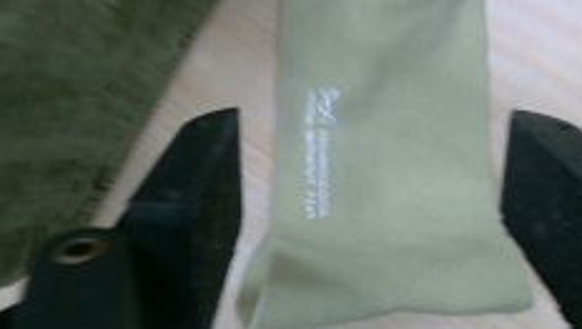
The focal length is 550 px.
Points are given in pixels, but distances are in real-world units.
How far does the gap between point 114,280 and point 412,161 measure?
14.9cm

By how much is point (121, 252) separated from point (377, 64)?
14.6cm

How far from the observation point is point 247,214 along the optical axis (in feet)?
0.691

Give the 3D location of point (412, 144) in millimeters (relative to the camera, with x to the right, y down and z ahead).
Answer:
(45, -8, 200)

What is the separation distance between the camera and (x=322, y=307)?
0.685 feet

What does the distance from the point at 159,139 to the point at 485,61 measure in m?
0.126

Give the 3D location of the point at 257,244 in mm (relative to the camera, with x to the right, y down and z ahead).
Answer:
(-12, 30, 211)

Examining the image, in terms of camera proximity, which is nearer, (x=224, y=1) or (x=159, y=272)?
(x=159, y=272)

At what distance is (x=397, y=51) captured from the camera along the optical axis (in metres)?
0.197

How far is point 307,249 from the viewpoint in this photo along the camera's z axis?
8.21 inches

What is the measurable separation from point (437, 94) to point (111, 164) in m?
0.122

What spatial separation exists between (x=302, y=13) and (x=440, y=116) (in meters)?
0.064

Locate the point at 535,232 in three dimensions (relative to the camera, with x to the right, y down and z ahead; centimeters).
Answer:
(4.1, 1.1, 9.1)

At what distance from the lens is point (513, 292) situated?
0.200 metres

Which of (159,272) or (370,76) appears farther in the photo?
(370,76)

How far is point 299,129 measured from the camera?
0.205m

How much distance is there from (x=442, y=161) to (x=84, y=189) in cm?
12.7

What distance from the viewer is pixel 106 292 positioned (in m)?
0.065

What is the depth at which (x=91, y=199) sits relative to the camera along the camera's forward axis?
0.669ft

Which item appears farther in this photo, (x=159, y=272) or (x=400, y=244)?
(x=400, y=244)

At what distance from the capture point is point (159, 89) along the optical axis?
204 millimetres
